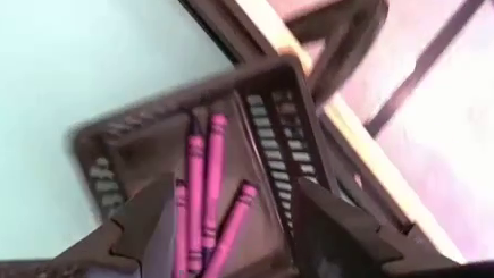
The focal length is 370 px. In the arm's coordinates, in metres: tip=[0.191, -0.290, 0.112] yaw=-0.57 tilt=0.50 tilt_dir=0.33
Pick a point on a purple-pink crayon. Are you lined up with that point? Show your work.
Purple-pink crayon: pixel (249, 191)
Going straight down, the gripper lands at: (154, 167)
Offset right in the image ≈ 0.056 m
Offset up in the image ≈ -0.015 m
Image right, in the arm's axes = (cos(yaw), sin(yaw)) = (cos(-0.57), sin(-0.57)) = (0.842, -0.540)
Image up, in the arm's axes = (-sin(yaw), cos(yaw)) = (0.540, 0.842)
Move = offset right × image right + offset up × image up = 0.056 × (0.842, -0.540) + (-0.015) × (0.540, 0.842) = (0.039, -0.043) m
Target = tip + move = (0.191, -0.290) + (0.039, -0.043) = (0.230, -0.333) m
Distance to move = √(0.039² + (-0.043)²) = 0.058 m
Lined up (within 0.02 m)? 0.058 ≥ 0.02, so no
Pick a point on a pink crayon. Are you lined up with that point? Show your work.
Pink crayon: pixel (195, 142)
Going straight down, the gripper lands at: (154, 167)
Offset right in the image ≈ 0.021 m
Offset up in the image ≈ 0.015 m
Image right, in the arm's axes = (cos(yaw), sin(yaw)) = (cos(-0.57), sin(-0.57)) = (0.842, -0.540)
Image up, in the arm's axes = (-sin(yaw), cos(yaw)) = (0.540, 0.842)
Move = offset right × image right + offset up × image up = 0.021 × (0.842, -0.540) + 0.015 × (0.540, 0.842) = (0.026, 0.001) m
Target = tip + move = (0.191, -0.290) + (0.026, 0.001) = (0.217, -0.289) m
Distance to move = √(0.026² + 0.001²) = 0.026 m
Lined up (within 0.02 m)? 0.026 ≥ 0.02, so no
